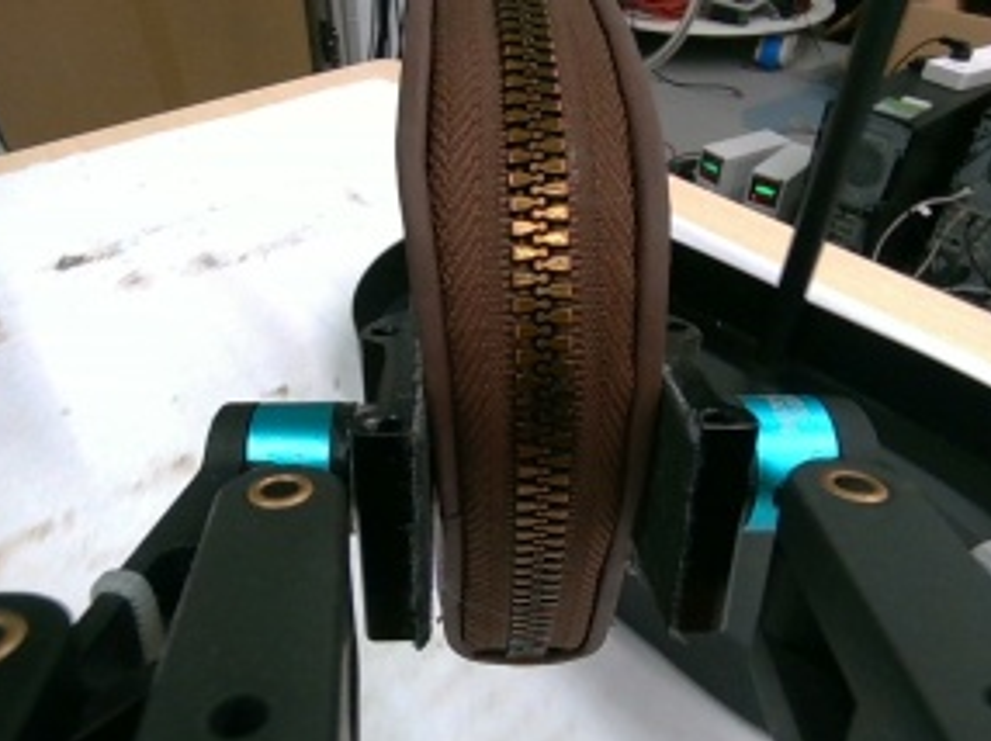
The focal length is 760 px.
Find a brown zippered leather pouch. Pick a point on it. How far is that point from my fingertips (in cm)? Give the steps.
Where the fingertips would meet: pixel (523, 458), depth ~ 11.2 cm
Brown zippered leather pouch: pixel (531, 330), depth ~ 8.6 cm
Ahead = object depth - fingertip depth = 8.6 - 11.2 = -2.6 cm
Right of the fingertips ~ -0.1 cm
Down from the fingertips ~ -1.6 cm
Straight-line distance = sqrt(ahead**2 + right**2 + down**2) = sqrt((-2.6)**2 + (-0.1)**2 + (-1.6)**2) = 3.1 cm
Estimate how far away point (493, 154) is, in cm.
8.4
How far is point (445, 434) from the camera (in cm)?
9.1
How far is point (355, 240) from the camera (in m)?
0.40
